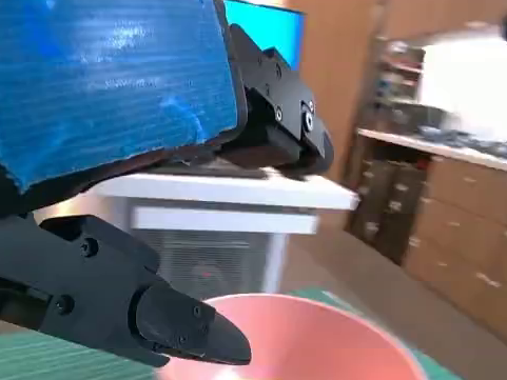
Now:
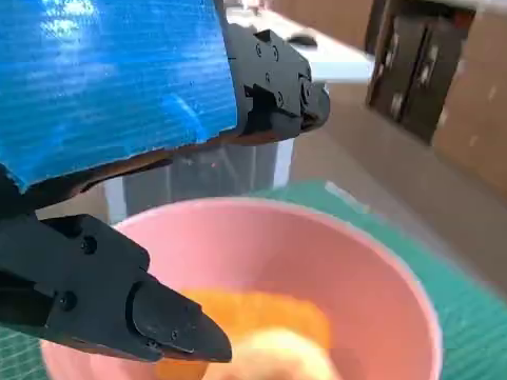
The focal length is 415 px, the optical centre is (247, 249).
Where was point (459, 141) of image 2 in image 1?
[427, 264]
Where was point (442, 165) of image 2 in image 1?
[414, 286]
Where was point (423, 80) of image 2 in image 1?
[392, 211]
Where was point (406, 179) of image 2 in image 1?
[382, 297]
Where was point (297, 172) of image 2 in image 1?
[281, 286]
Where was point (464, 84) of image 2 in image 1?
[428, 216]
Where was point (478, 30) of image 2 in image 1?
[435, 172]
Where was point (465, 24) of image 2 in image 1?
[423, 166]
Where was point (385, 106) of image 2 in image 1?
[359, 231]
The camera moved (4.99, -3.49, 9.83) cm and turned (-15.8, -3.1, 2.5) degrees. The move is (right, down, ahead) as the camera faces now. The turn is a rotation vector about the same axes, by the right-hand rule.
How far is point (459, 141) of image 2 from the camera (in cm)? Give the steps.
Match in image 1: (427, 264)
Lens distortion: small
Without the rotation = (427, 264) rotated by (15.8, 3.1, -2.5) degrees = (459, 137)
Disparity in y = 137 − 141 = -4 px, too small to triangulate
Estimated depth ≈ 246.4 cm
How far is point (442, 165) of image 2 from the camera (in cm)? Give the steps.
Match in image 1: (414, 286)
Lens distortion: small
Without the rotation = (414, 286) rotated by (15.8, 3.1, -2.5) degrees = (443, 162)
Disparity in y = 162 − 165 = -3 px, too small to triangulate
Estimated depth ≈ 252.6 cm
